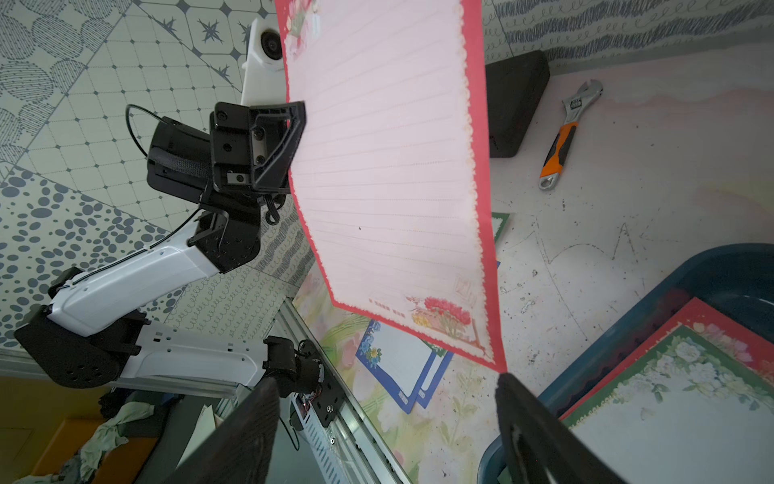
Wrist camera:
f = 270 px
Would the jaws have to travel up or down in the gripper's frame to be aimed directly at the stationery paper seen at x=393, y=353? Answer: down
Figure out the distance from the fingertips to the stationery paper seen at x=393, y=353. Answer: 43.7 cm
